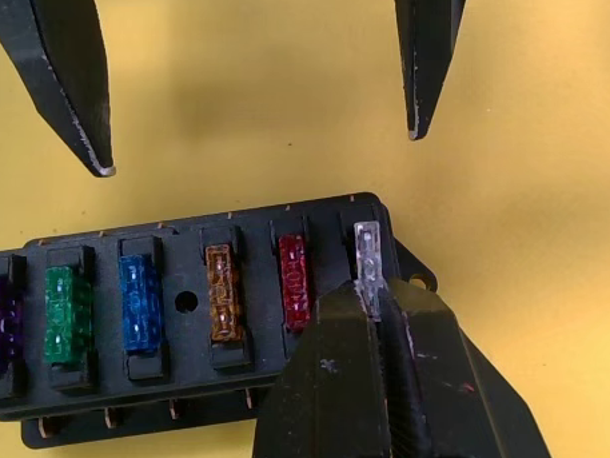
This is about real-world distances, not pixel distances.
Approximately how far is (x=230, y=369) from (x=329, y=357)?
0.178 ft

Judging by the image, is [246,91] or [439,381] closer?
[439,381]

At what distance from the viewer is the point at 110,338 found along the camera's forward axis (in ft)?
0.395

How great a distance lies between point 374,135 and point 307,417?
0.108m

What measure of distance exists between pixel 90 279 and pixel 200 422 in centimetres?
4.3

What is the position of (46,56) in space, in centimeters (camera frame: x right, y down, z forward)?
(-5.2, -3.4, 10.7)

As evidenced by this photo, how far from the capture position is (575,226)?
14.6 cm

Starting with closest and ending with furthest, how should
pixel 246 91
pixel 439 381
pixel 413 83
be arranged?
pixel 439 381 < pixel 413 83 < pixel 246 91

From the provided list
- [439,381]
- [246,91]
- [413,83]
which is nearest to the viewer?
[439,381]

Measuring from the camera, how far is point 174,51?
6.64 inches

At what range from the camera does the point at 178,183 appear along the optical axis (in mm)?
155

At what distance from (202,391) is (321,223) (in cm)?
4.7

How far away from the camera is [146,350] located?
11.5cm

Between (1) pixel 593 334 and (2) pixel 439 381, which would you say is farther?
(1) pixel 593 334

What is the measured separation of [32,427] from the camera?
127 millimetres

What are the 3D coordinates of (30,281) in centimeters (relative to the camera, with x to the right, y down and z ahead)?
(-6.5, 1.2, 12.5)

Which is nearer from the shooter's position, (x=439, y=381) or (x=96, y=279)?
(x=439, y=381)

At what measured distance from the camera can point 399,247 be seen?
0.436ft

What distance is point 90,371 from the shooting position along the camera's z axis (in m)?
0.116

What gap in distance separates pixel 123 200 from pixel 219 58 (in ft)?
0.178

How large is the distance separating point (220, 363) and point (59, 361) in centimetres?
3.4

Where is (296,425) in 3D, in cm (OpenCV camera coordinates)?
(-0.1, 2.3, 6.0)

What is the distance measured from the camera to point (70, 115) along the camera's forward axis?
0.113m
